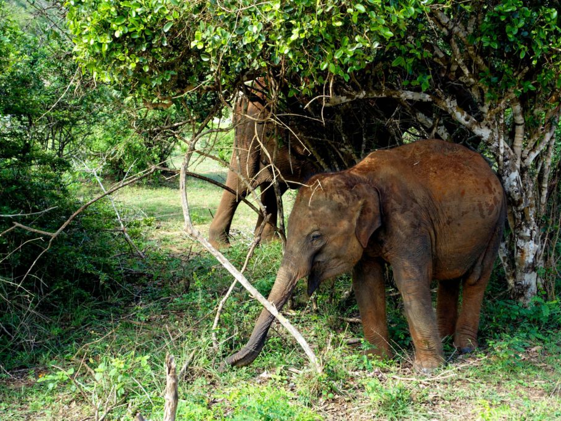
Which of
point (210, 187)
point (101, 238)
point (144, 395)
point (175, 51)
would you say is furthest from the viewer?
point (210, 187)

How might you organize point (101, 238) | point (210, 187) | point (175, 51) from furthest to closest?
point (210, 187)
point (101, 238)
point (175, 51)

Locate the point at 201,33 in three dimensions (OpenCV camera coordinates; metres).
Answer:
(-0.64, -1.42, 5.25)

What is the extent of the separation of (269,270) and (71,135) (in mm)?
3732

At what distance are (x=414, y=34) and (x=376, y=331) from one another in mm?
2748

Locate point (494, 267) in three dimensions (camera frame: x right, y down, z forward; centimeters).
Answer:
(246, 66, 752)

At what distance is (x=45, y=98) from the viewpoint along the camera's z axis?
7.49 m

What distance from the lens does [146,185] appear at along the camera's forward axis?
50.7 ft

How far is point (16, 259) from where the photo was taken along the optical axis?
6324 mm

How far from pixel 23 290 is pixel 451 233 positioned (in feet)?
13.6

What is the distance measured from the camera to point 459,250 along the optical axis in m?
5.91

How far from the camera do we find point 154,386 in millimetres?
5173

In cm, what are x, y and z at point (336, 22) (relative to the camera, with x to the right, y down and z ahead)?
(42, -139, 484)

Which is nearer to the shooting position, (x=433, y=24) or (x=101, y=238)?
(x=433, y=24)

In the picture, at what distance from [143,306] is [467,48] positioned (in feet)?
13.7

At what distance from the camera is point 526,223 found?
654cm

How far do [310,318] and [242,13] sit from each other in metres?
3.01

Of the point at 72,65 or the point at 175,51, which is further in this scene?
the point at 72,65

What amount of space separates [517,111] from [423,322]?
235 centimetres

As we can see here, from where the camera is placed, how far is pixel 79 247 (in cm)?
743

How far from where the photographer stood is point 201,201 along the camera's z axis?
13.8 metres

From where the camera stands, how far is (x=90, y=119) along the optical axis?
10.0 metres

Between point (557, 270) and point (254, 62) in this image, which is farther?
point (557, 270)
